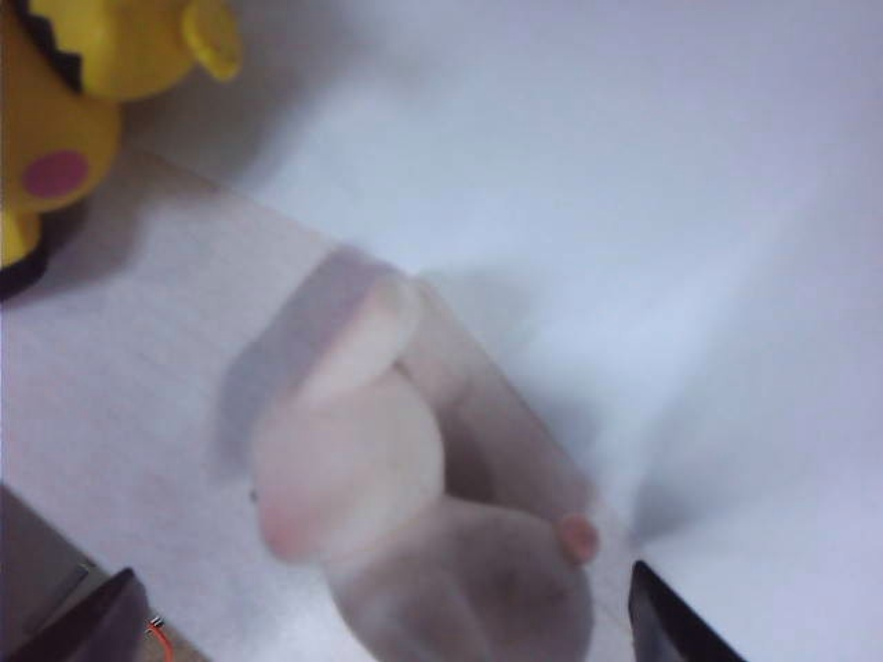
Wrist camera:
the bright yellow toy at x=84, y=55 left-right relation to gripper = left
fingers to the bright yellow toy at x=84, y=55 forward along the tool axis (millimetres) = 19
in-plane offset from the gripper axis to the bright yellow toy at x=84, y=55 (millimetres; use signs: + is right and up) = [-35, 70]
